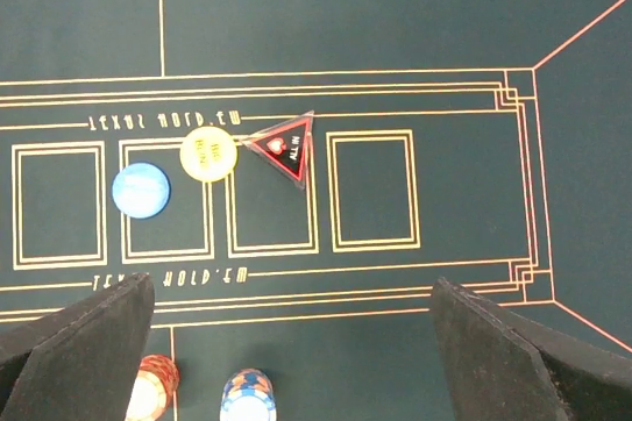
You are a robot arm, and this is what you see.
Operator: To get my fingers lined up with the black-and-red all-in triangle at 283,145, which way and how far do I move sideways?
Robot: left 1.2 cm
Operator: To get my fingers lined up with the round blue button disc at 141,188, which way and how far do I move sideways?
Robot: left 13.4 cm
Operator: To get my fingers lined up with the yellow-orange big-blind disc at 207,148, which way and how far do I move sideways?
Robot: left 7.8 cm
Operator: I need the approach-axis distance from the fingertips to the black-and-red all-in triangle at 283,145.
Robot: 23.4 cm
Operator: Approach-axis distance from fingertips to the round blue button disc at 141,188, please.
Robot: 20.0 cm
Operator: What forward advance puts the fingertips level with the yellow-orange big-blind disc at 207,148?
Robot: 23.2 cm
